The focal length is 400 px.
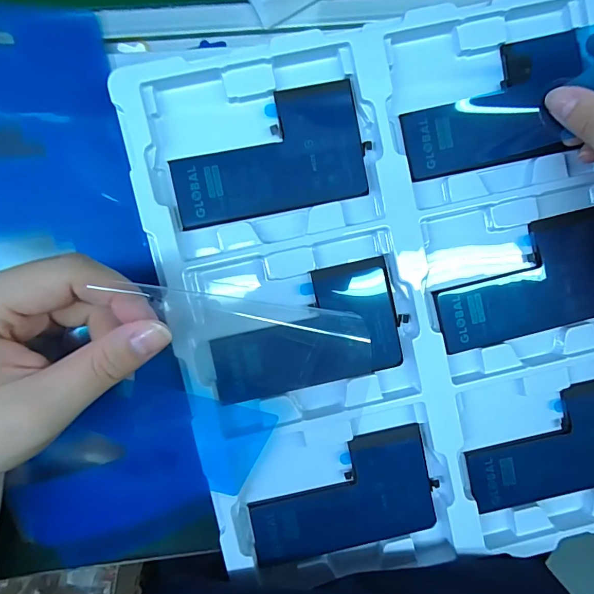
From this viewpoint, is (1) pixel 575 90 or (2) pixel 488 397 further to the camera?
(2) pixel 488 397

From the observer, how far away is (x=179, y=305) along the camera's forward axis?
223mm

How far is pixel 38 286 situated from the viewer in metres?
0.153

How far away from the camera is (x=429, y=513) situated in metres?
0.242

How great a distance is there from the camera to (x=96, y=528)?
248 mm

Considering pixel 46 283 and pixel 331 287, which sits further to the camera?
pixel 331 287

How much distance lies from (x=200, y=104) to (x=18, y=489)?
0.240 meters

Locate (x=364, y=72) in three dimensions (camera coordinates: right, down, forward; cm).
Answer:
(3.7, -12.4, 21.9)

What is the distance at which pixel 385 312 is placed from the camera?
0.234 m

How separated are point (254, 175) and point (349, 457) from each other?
17.4cm

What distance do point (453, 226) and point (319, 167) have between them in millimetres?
87

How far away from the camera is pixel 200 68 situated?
217mm

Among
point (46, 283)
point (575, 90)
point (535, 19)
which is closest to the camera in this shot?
point (46, 283)

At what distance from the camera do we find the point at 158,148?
0.223 metres

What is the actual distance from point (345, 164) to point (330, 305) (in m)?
0.081

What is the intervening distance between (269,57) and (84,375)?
18.3cm

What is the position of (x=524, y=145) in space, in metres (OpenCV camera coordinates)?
(0.128, -0.085, 0.222)

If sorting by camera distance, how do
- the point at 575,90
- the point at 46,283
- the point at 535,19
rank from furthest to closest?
the point at 535,19
the point at 575,90
the point at 46,283

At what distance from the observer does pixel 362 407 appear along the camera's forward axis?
9.18 inches

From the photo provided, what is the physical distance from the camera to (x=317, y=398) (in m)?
0.243

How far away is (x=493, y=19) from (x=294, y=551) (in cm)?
32.8

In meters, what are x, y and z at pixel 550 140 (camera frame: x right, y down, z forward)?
(0.141, -0.087, 0.219)

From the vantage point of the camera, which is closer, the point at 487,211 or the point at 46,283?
the point at 46,283
